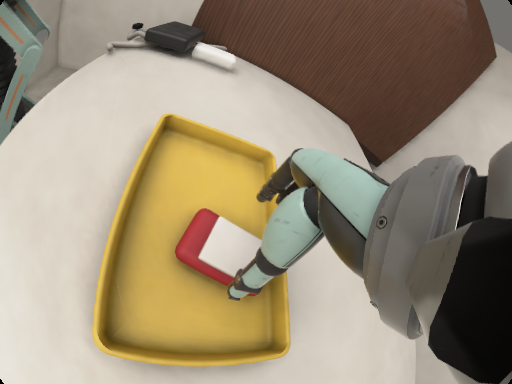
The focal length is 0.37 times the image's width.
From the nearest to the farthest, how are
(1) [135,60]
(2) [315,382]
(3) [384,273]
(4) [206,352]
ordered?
1. (3) [384,273]
2. (4) [206,352]
3. (2) [315,382]
4. (1) [135,60]

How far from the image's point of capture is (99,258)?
16.2 cm

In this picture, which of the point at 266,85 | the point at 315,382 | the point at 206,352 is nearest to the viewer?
the point at 206,352

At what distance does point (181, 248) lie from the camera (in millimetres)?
194

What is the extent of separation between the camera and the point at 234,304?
0.212 meters

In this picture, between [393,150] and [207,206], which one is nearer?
[207,206]

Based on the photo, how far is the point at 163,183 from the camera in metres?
0.250

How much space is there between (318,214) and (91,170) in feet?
0.968

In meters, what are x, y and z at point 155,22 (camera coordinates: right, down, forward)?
(-0.778, -1.312, 0.911)

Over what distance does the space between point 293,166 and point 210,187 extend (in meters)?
0.194

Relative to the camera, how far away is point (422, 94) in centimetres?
77.3

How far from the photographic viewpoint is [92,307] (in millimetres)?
128

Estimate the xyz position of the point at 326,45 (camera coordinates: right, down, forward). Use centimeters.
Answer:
(33.3, -69.1, 67.1)

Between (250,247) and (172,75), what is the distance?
1.571ft

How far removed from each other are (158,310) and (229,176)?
0.231 meters

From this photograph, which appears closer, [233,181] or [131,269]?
[131,269]

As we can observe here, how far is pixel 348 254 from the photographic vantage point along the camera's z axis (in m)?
0.062

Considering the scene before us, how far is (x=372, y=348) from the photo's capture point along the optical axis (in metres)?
0.276

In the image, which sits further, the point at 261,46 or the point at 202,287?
the point at 261,46

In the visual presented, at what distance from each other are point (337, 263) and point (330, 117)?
80.6 cm

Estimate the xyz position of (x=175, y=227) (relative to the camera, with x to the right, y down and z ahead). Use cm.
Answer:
(-10.4, 4.6, 22.8)

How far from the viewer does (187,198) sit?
259mm

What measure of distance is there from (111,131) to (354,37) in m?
1.020
